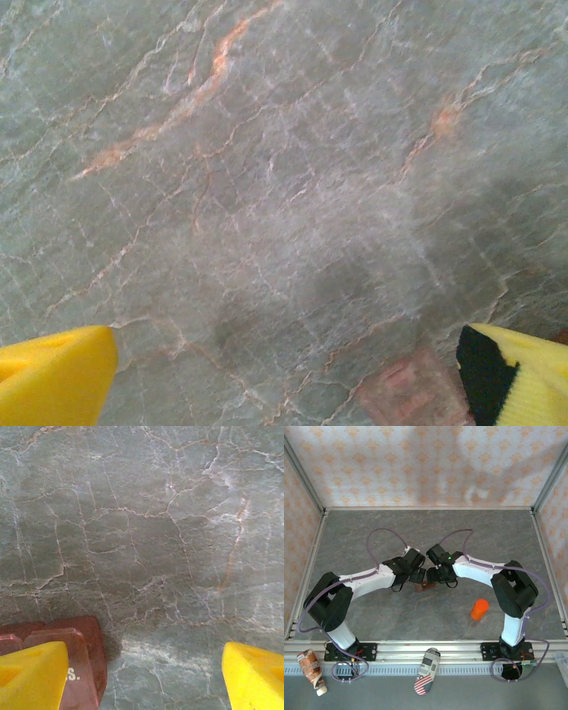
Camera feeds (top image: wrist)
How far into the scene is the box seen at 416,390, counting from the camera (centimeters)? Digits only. 14
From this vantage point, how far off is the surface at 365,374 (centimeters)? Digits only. 14
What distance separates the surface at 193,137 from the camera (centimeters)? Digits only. 17
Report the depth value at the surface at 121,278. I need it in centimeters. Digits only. 17
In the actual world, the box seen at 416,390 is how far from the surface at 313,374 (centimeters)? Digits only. 4
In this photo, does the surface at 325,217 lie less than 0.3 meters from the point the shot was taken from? Yes.
